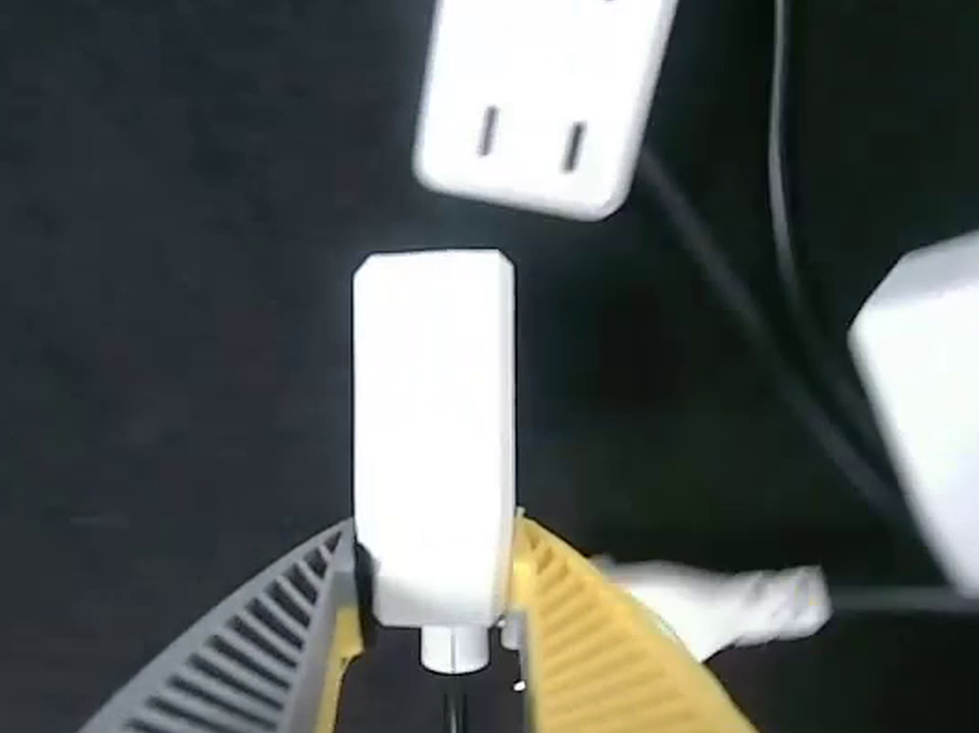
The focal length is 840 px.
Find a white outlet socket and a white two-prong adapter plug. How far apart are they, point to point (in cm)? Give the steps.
White outlet socket: at (547, 87), depth: about 11.3 cm
White two-prong adapter plug: at (431, 429), depth: about 11.7 cm
Offset in the image plane: about 4.8 cm
Depth offset = 11.7 - 11.3 = 0.4 cm
Straight-line distance = sqrt(offset in the image plane^2 + depth offset^2) = sqrt(4.8^2 + 0.4^2) = 4.8 cm
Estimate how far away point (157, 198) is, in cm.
14.5
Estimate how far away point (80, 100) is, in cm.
14.3
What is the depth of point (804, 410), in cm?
14.3
